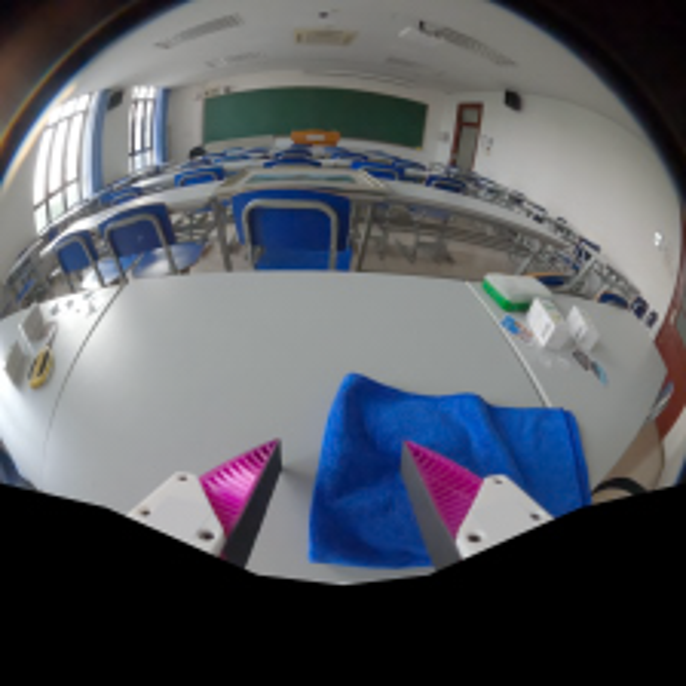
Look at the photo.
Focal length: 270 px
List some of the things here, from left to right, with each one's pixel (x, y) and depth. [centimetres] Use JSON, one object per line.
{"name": "blue chair", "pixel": [145, 231], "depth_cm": 74.0}
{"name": "blue chair", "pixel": [212, 173], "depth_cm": 140.2}
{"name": "blue chair", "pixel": [280, 228], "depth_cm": 77.9}
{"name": "blue towel", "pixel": [362, 516], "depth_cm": 15.0}
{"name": "blue chair", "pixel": [375, 169], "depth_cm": 156.1}
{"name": "blue chair", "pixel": [442, 182], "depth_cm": 163.3}
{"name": "green and white box", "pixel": [512, 292], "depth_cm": 37.2}
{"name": "white box", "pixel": [546, 323], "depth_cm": 31.3}

